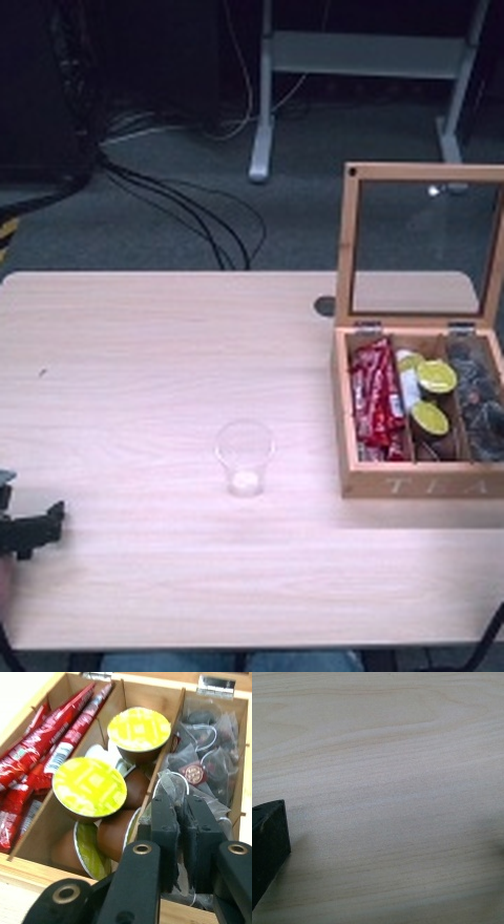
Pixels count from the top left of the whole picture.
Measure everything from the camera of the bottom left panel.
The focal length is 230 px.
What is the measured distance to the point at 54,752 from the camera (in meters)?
0.202

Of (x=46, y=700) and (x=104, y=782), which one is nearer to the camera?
(x=104, y=782)

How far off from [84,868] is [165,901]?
6.5cm

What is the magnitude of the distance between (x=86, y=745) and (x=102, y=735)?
0.031 meters

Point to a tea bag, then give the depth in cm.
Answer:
[168, 784], 13.1 cm

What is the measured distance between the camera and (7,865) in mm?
151

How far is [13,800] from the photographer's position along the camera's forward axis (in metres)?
0.197

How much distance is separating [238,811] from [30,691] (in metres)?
0.379

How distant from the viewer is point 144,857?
0.067 m

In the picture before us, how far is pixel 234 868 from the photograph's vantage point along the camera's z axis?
0.191ft

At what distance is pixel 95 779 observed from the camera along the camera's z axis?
17.5 centimetres

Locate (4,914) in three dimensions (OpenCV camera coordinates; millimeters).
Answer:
(-101, 98, 207)

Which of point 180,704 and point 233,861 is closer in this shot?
point 233,861

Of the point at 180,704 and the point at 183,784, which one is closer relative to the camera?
the point at 183,784

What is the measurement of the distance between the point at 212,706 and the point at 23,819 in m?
0.215

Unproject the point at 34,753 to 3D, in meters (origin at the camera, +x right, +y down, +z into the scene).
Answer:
(-0.075, -0.037, 0.201)

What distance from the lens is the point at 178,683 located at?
24.1 centimetres

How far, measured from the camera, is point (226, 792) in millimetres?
184
